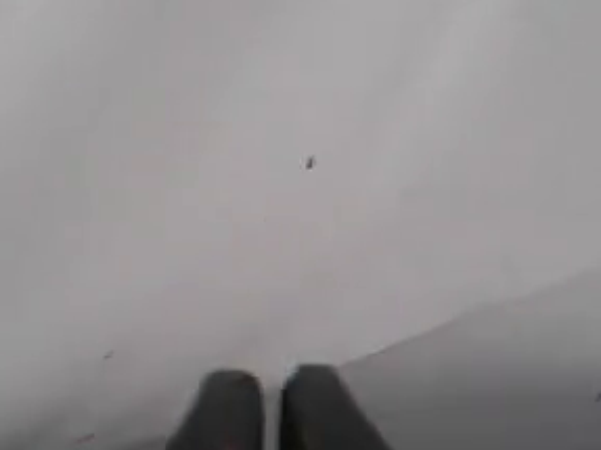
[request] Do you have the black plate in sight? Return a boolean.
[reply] False
[request] Measure the surface at (321, 158) to the surface at (103, 168), straight line. No need to be exact. Answer in a sentence.
[reply] It's about 11 centimeters.
[request] Need depth of the surface at (281, 137) from the camera. No need to be exact. Tell me briefly.
[reply] Estimated at 50 centimeters.
